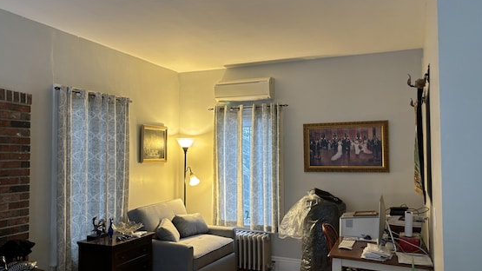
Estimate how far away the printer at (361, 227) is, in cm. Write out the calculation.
Opposite edges: (339, 226), (379, 226)
Real size ≈ 36.4 cm
Apparent size = 379 − 339 = 40 px
Focal length ≈ 400 px
Distance from the camera = focal length × real size ÷ apparent size = 400 × 36.4 ÷ 40 = 364.0 cm
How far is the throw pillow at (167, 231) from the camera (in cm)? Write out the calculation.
Opposite edges: (155, 233), (179, 233)
Real size ≈ 26.1 cm
Apparent size = 179 − 155 = 24 px
Distance from the camera = focal length × real size ÷ apparent size = 400 × 26.1 ÷ 24 = 435.0 cm
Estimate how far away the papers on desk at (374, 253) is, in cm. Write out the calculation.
Opposite edges: (362, 250), (392, 255)
Real size ≈ 22.1 cm
Apparent size = √((392 − 362)² + (255 − 250)²) = 30 px
Distance from the camera = focal length × real size ÷ apparent size = 400 × 22.1 ÷ 30 = 294.7 cm
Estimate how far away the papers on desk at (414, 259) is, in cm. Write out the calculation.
Opposite edges: (397, 257), (431, 261)
Real size ≈ 25.2 cm
Apparent size = √((431 − 397)² + (261 − 257)²) = 34 px
Distance from the camera = focal length × real size ÷ apparent size = 400 × 25.2 ÷ 34 = 296.5 cm
